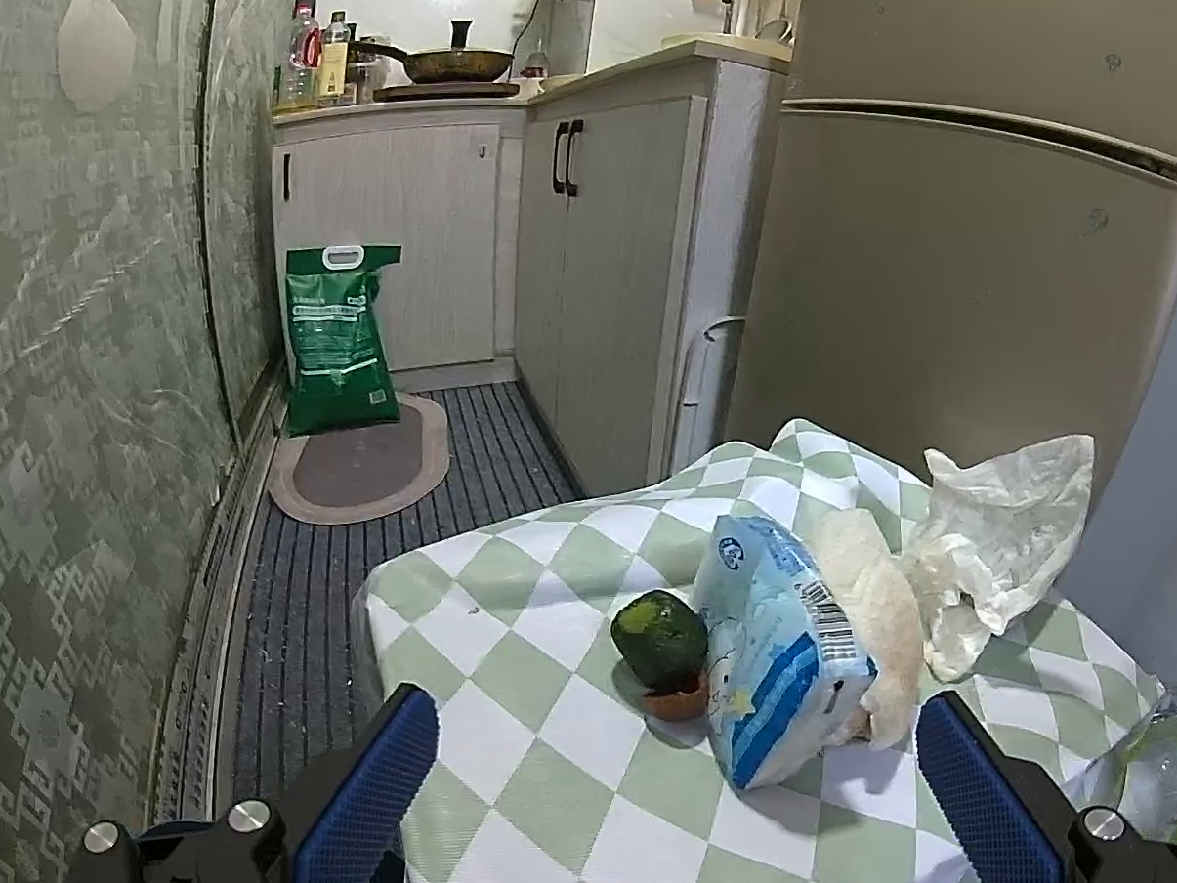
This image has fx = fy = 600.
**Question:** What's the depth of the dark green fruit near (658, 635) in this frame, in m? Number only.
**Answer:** 0.182

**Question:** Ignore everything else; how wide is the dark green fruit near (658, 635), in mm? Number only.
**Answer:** 27

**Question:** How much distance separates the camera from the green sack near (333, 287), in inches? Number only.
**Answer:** 43.1

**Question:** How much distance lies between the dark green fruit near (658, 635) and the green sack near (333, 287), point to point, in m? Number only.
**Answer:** 1.295

